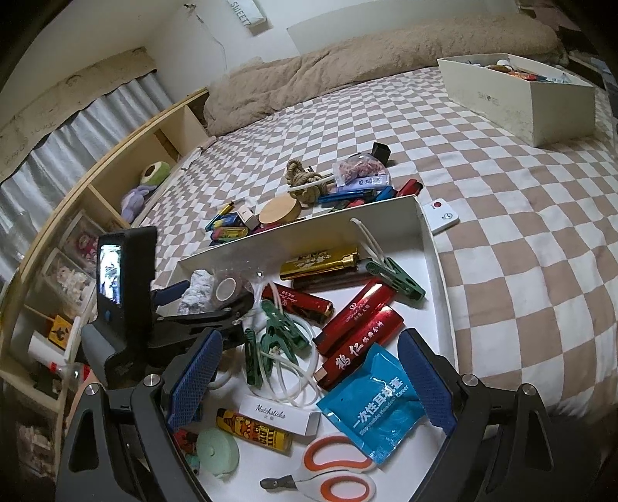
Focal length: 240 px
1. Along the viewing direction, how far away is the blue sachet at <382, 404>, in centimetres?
13.1 cm
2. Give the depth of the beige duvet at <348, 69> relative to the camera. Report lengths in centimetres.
74.8 cm
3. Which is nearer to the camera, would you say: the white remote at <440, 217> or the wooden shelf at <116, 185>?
the white remote
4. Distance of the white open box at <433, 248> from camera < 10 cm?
no
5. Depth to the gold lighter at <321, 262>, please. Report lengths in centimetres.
22.1 cm
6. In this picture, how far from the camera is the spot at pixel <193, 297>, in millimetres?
243 mm
